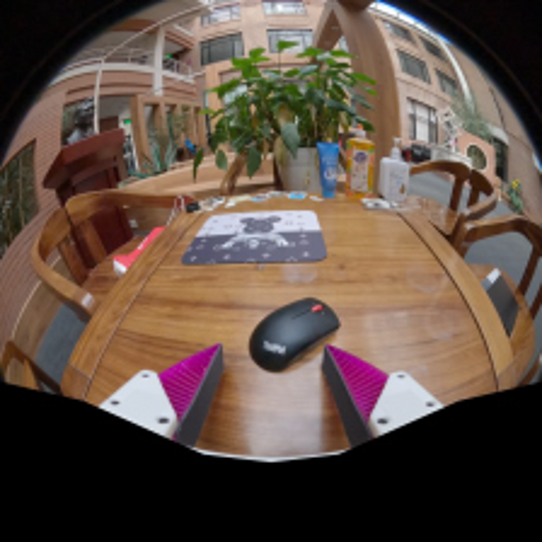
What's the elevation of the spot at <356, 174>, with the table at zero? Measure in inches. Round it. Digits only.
3
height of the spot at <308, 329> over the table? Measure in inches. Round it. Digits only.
1
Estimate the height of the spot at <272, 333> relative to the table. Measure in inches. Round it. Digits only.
1
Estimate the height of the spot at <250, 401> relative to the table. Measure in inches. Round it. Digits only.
0
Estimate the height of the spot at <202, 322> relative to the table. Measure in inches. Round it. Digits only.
0
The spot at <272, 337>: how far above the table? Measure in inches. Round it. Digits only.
1
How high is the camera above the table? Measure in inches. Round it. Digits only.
8
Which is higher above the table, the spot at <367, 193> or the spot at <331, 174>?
spot at <331, 174>
